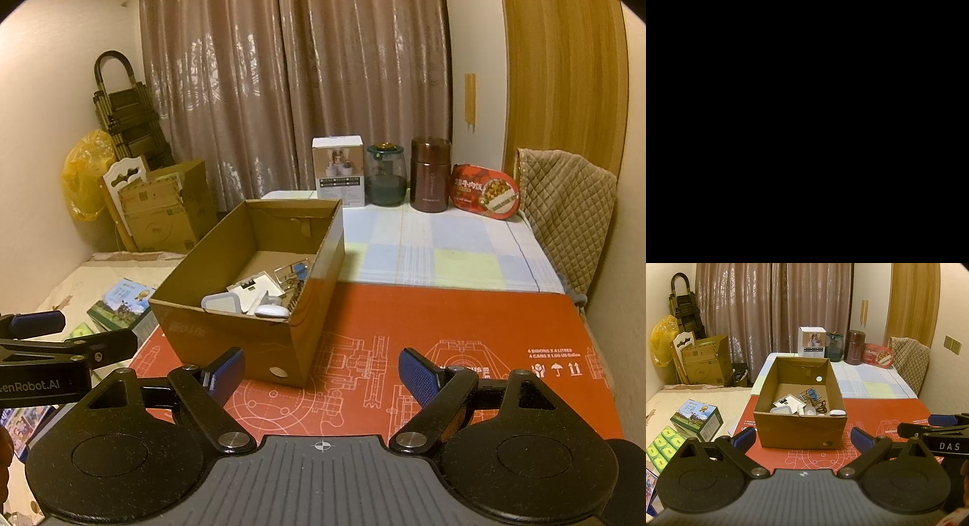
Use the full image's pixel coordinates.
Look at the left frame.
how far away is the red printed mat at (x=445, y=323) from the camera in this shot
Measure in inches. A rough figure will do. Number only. 18
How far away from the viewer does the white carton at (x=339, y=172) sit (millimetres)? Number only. 774
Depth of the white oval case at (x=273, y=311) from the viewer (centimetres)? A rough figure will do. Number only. 33
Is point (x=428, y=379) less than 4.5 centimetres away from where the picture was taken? no
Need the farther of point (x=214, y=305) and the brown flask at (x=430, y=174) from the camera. brown flask at (x=430, y=174)
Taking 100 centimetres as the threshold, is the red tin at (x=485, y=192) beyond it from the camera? no
